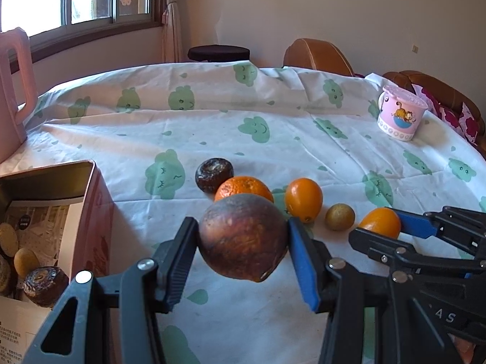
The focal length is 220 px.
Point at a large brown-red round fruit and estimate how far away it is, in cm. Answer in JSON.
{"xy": [243, 242], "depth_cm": 9.6}
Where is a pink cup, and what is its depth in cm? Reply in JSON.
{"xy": [402, 109], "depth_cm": 31.2}
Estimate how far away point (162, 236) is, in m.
0.161
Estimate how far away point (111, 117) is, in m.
0.296
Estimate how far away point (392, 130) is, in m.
0.348
